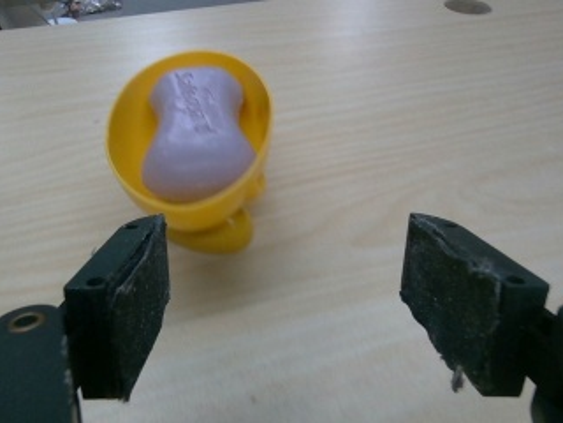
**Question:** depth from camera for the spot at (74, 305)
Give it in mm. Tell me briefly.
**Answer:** The z-distance from the camera to the spot at (74, 305) is 65 millimeters.

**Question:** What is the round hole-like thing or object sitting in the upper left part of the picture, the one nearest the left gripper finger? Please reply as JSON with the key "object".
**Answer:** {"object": "a yellow cup-like dish holding a purple bar"}

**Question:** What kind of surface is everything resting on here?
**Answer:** It's a light tabletop with a wood-grain look.

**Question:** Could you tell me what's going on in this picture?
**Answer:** Two dark gripper fingers reach in from the left and right, held open. Beyond them, toward the upper left, a rounded yellow container holds a purple bar of soap with lettering pressed into it. Most of the remaining view is bare, pale wood-grain surface.

